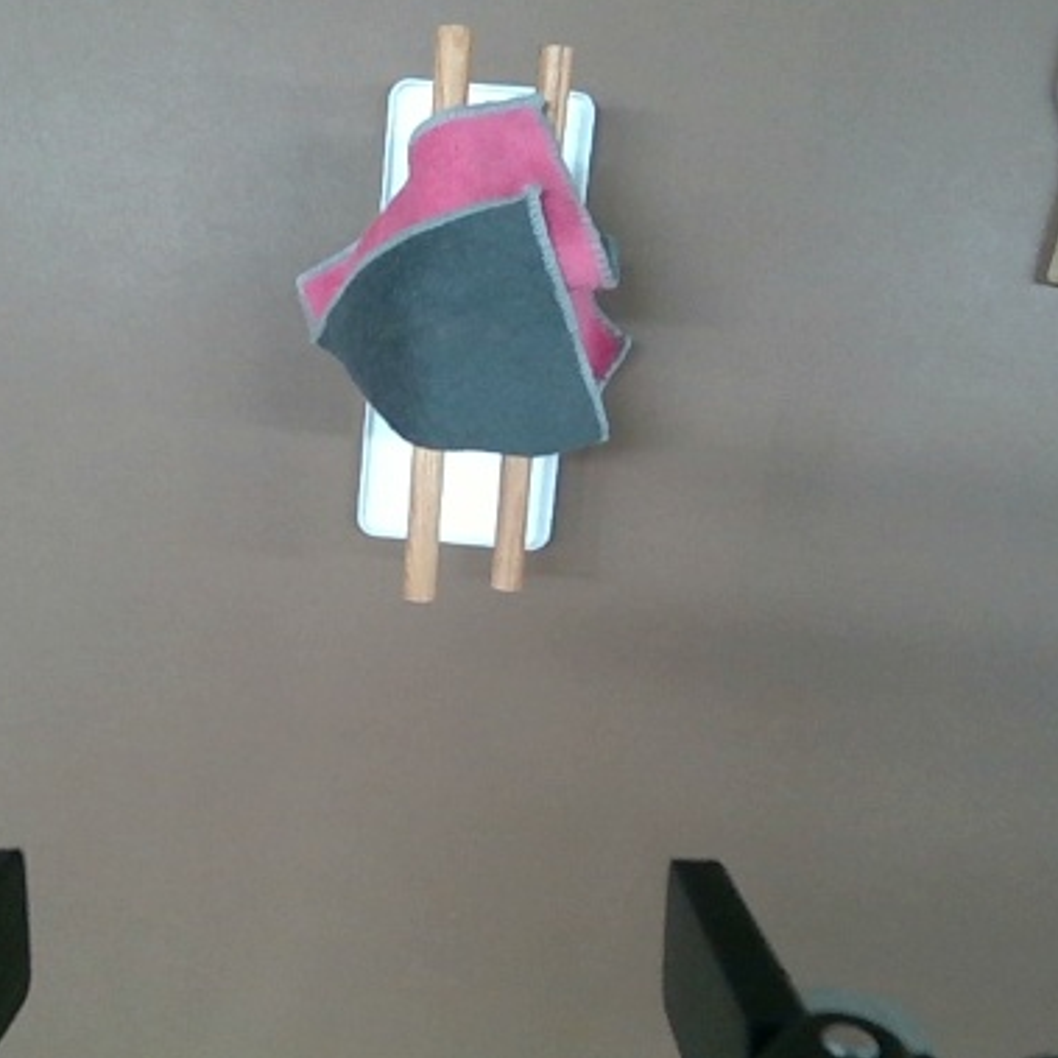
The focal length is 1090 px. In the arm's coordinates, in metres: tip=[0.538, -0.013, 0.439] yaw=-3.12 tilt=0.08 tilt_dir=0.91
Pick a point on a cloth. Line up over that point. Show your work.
Cloth: pixel (481, 316)
Where the gripper would land: (433, 540)
Gap right in the picture ~ 0.021 m
Gap up in the picture ~ 0.097 m
Picture right, in the arm's axes = (cos(yaw), sin(yaw)) = (cos(-3.12), sin(-3.12)) = (-1.000, -0.022)
Picture up, in the arm's axes = (-sin(yaw), cos(yaw)) = (0.022, -1.000)
Move = gap right * picture right + gap up * picture up = 0.021 * (-1.000, -0.022) + 0.097 * (0.022, -1.000) = (-0.019, -0.097) m
New position = tip + move = (0.538, -0.013) + (-0.019, -0.097) = (0.519, -0.110) m
Length of the move = sqrt((-0.019)**2 + (-0.097)**2) = 0.099 m
Lined up to begin with (within 0.02 m)? 0.099 >= 0.02, so no
